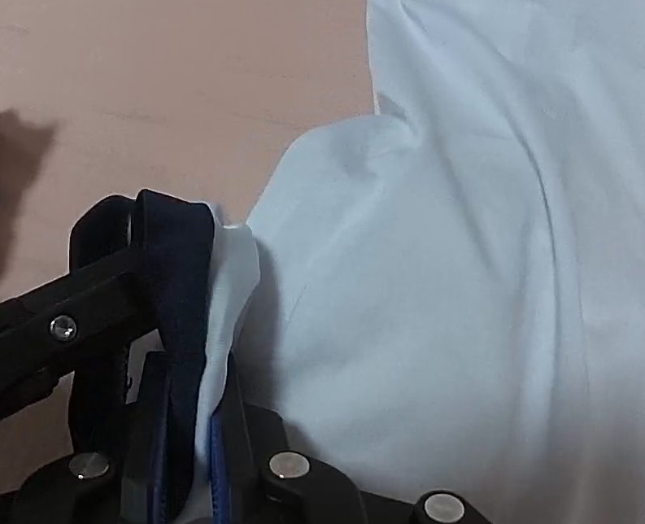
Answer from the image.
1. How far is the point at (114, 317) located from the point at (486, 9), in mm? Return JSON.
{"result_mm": 164}
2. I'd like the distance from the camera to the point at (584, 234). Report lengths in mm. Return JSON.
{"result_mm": 127}
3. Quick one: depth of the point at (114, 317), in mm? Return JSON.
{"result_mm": 92}
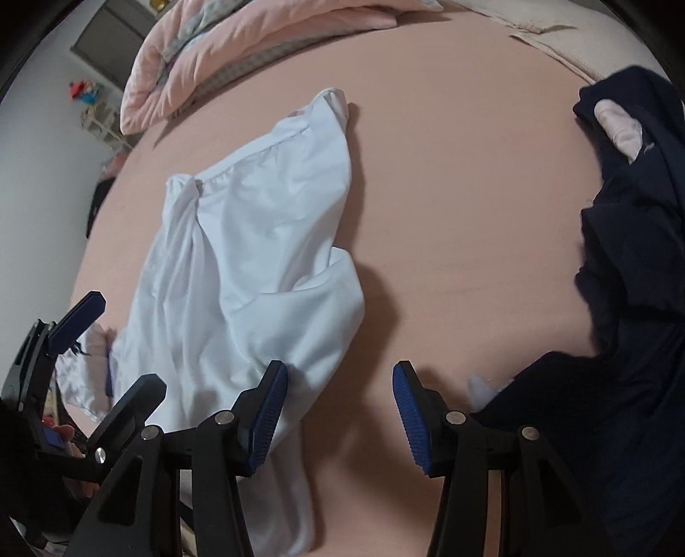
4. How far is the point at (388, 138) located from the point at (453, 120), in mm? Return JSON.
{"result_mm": 65}
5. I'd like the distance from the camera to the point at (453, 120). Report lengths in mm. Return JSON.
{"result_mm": 185}
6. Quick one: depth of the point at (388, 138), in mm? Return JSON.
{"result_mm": 206}
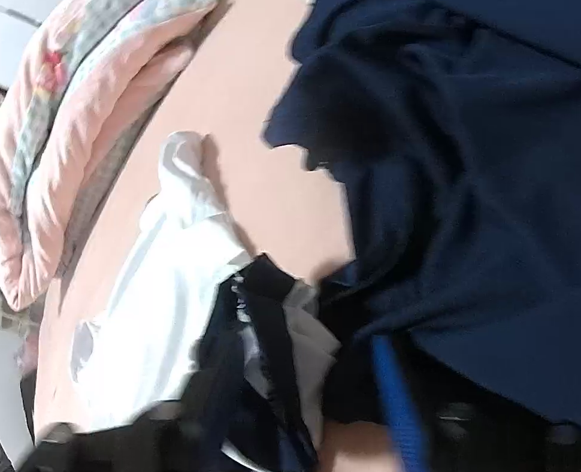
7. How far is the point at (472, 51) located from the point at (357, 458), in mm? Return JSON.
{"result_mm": 155}
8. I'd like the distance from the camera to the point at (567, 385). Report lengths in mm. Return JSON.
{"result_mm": 65}
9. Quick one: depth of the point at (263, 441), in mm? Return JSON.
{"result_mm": 112}
